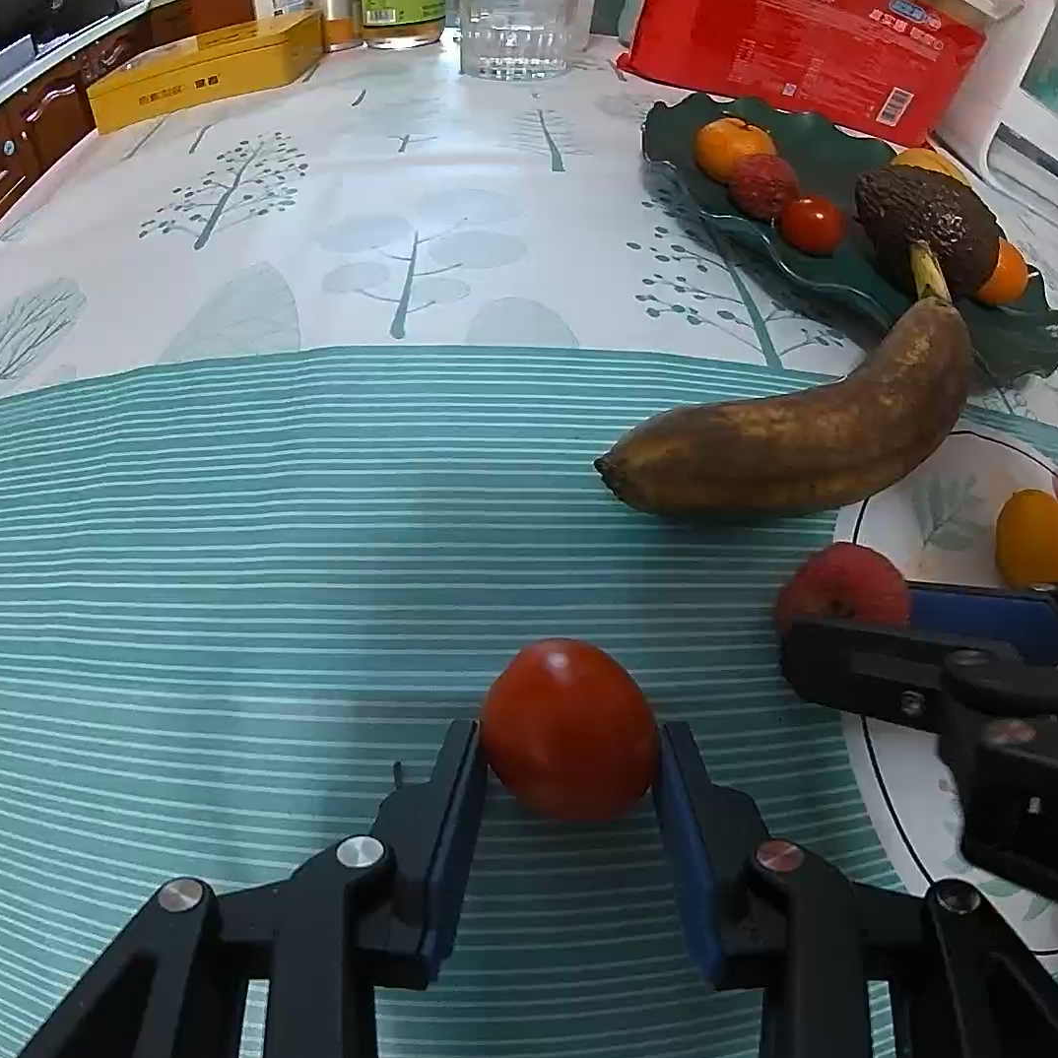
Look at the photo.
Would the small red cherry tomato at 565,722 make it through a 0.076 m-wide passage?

yes

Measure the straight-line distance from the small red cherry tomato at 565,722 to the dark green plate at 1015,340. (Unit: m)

It's about 0.29 m.

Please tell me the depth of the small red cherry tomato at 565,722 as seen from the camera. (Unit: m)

That's 0.10 m.

